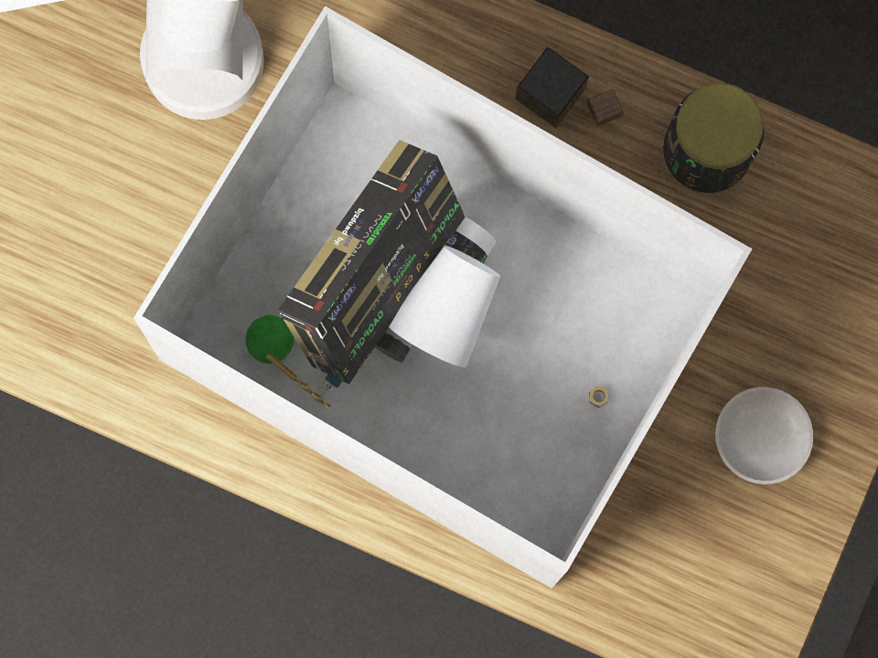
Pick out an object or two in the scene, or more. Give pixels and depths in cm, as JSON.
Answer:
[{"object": "block", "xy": [551, 87], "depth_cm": 225.0}, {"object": "nut", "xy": [601, 390], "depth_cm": 224.2}]

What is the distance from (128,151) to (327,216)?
0.620 feet

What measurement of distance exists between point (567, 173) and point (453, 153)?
0.181m

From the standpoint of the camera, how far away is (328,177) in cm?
227.8

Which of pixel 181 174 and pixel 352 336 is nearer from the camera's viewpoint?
pixel 352 336

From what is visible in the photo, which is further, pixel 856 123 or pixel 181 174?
pixel 856 123

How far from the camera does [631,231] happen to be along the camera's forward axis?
2199mm

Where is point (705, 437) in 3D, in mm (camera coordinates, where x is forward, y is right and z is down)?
(2247, 235, 96)

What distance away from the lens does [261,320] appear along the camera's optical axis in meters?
2.220

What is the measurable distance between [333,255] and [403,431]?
0.736ft

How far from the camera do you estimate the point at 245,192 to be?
7.126ft

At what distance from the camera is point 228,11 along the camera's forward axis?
2.053 meters

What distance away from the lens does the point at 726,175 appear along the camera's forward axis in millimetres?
2214

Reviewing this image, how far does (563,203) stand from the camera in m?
2.239

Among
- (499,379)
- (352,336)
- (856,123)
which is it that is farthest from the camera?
(856,123)

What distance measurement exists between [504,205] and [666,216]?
231mm

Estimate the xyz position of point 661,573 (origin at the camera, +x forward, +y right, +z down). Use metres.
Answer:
(2.227, 0.195, 0.214)

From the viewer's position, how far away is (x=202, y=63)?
2.150 metres
